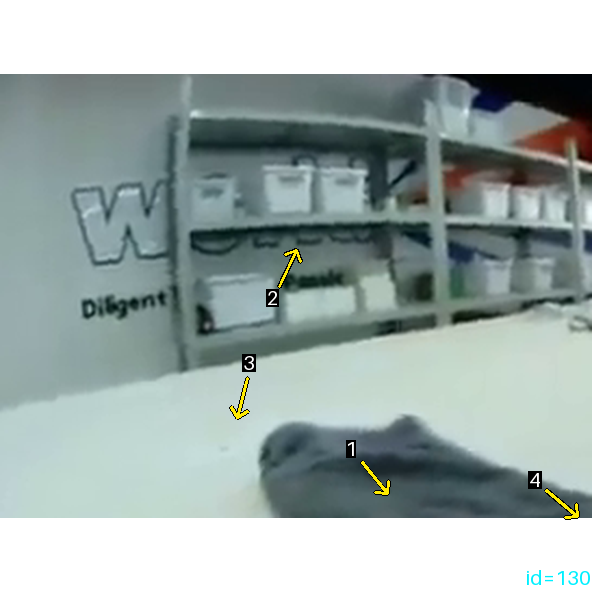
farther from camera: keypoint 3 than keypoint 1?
yes
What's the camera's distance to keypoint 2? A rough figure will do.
3061 mm
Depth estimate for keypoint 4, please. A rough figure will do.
207 mm
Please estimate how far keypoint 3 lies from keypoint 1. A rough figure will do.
397 mm
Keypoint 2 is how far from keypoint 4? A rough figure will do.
2890 mm
